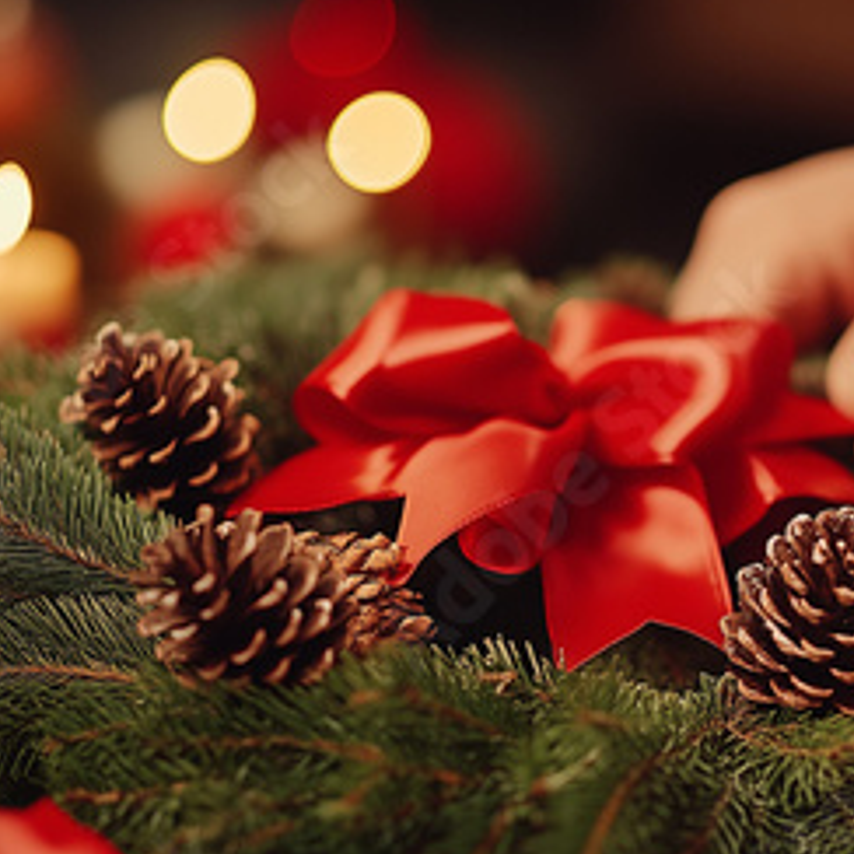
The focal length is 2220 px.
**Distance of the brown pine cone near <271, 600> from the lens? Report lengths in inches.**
17.9

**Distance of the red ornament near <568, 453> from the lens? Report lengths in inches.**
20.4

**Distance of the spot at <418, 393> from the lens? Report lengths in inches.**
20.6

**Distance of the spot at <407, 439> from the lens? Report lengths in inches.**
20.9

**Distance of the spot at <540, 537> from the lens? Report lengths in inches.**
20.0

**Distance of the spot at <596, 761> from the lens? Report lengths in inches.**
17.3

